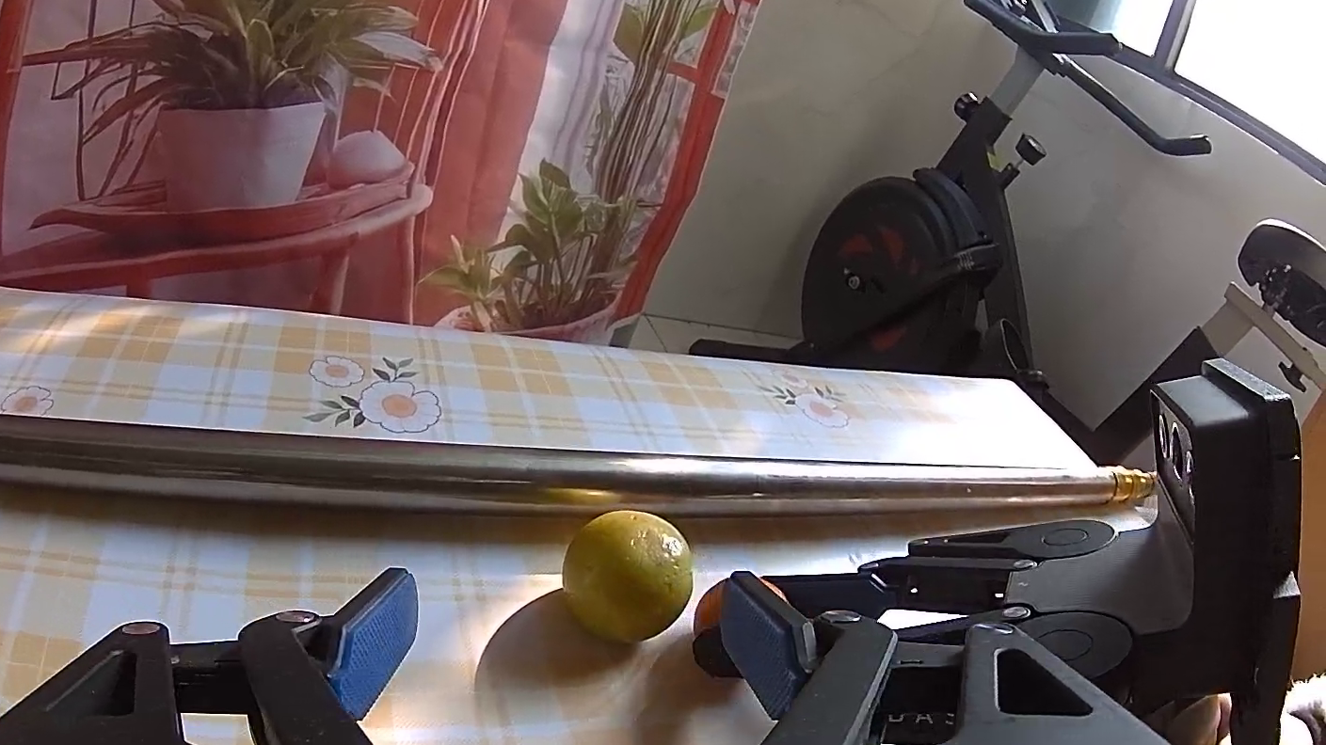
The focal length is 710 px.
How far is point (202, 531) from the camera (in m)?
0.233
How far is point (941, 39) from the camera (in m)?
1.245
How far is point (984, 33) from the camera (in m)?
1.229
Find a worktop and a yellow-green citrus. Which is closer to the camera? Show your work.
Worktop: pixel (15, 580), depth ≈ 18.5 cm
Yellow-green citrus: pixel (627, 576), depth ≈ 23.2 cm
Depths: 18.5 < 23.2
Answer: worktop
